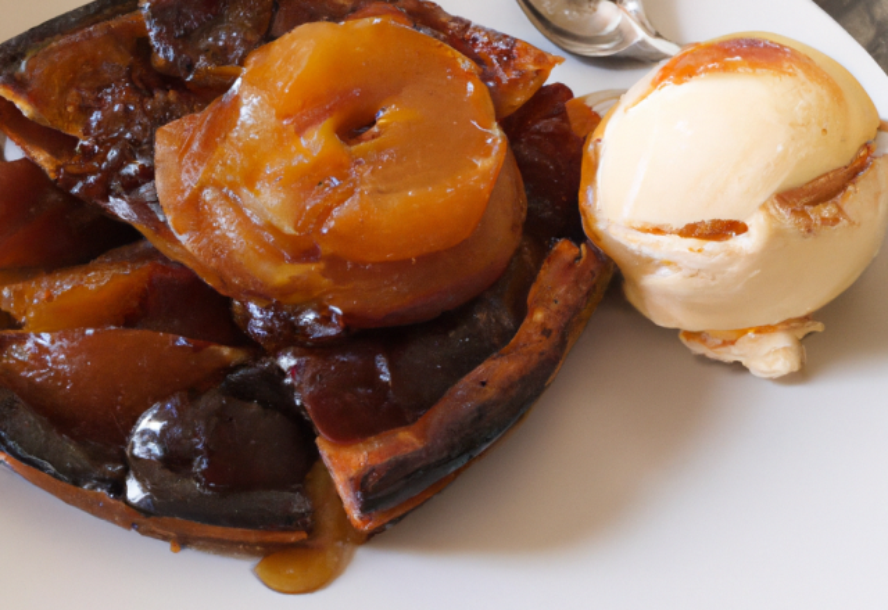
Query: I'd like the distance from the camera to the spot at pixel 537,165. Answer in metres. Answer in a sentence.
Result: From where the picture was taken, the spot at pixel 537,165 is about 0.226 meters away.
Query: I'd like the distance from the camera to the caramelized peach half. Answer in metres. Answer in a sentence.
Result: From where the picture was taken, the caramelized peach half is about 0.193 meters away.
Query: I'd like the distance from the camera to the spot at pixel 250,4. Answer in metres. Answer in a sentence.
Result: From where the picture was taken, the spot at pixel 250,4 is about 0.218 meters away.
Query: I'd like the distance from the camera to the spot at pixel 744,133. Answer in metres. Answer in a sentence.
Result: From where the picture was taken, the spot at pixel 744,133 is about 0.202 meters away.
